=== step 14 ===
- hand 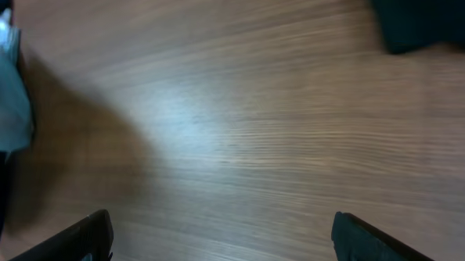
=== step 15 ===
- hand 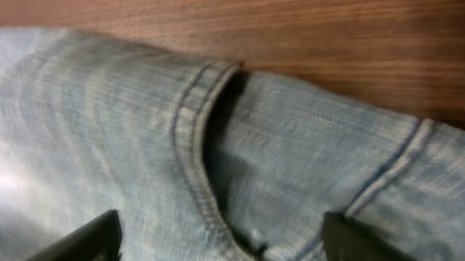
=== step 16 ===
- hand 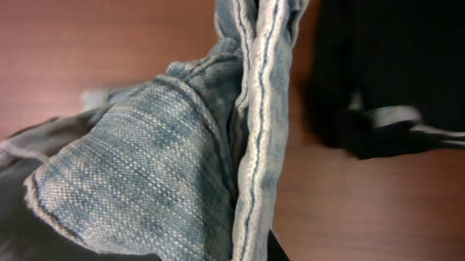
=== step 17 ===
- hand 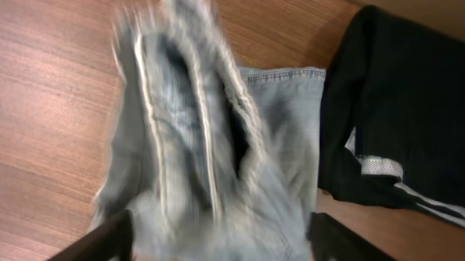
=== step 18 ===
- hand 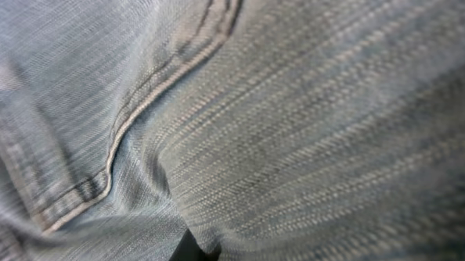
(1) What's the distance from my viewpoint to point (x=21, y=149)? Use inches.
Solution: 5.2 in
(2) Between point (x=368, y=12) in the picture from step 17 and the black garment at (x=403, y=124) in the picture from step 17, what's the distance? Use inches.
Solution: 6.4 in
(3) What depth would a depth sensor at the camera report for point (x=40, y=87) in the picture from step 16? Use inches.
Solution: 14.5 in
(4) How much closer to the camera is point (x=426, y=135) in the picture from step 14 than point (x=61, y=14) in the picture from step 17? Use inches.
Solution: 5.1 in
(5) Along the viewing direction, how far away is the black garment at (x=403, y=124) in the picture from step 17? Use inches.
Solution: 12.8 in
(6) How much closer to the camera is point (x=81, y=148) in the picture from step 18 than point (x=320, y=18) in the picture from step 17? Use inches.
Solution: 10.2 in
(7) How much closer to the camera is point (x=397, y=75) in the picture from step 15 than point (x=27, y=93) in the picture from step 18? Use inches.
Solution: 1.5 in
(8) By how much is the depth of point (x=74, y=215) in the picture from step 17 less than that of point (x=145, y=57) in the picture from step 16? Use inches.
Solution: 2.3 in
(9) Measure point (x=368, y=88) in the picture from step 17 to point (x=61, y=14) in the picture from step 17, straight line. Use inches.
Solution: 16.4 in
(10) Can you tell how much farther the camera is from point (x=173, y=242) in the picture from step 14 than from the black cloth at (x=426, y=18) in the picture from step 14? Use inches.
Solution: 4.4 in
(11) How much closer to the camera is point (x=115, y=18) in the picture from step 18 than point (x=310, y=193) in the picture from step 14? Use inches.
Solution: 5.2 in
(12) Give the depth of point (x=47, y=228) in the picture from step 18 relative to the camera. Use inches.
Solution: 5.3 in
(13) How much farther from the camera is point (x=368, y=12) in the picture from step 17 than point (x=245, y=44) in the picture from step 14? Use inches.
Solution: 2.8 in
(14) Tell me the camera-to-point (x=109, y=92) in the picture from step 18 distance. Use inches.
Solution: 4.6 in
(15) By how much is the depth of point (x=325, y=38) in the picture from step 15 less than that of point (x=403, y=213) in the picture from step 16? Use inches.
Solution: 10.3 in
